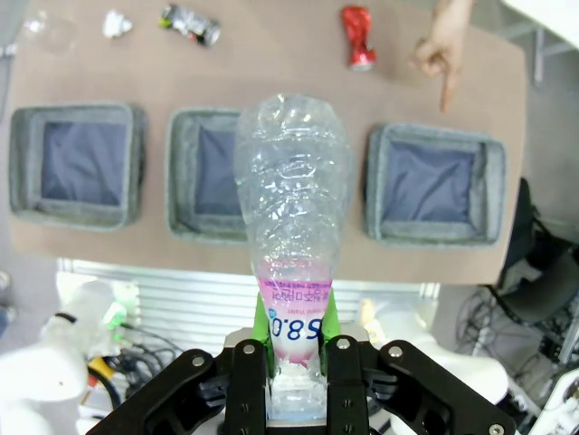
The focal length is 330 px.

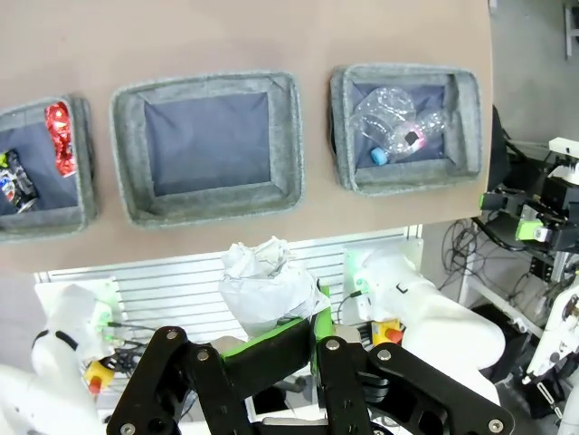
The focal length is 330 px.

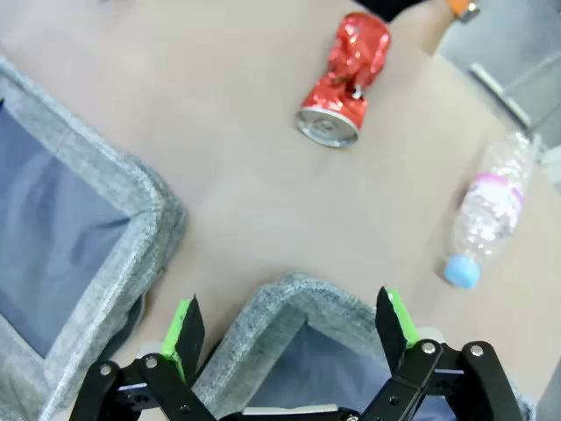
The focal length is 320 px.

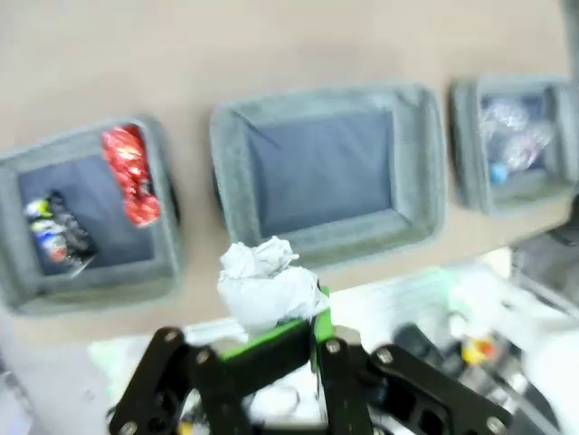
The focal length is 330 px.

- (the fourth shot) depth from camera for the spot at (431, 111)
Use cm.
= 38.5
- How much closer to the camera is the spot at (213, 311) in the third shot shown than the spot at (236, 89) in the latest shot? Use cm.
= 15.8
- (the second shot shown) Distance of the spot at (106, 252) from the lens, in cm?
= 55.1
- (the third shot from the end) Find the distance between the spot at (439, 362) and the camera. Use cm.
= 49.7
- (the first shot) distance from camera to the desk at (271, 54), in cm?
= 56.0
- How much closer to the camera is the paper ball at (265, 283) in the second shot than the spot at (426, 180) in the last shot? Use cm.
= 30.9
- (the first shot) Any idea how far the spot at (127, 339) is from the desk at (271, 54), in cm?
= 76.0
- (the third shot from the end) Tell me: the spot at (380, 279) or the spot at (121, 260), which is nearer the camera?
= spot at (121, 260)
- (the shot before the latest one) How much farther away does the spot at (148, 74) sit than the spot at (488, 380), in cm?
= 18.4
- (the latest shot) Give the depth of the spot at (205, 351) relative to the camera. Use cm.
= 10.4
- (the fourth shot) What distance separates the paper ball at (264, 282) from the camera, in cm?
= 12.6
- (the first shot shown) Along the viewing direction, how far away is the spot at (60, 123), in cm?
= 53.4
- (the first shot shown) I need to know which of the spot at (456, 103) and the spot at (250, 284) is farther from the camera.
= spot at (250, 284)
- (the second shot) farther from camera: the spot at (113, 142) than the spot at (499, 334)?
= no
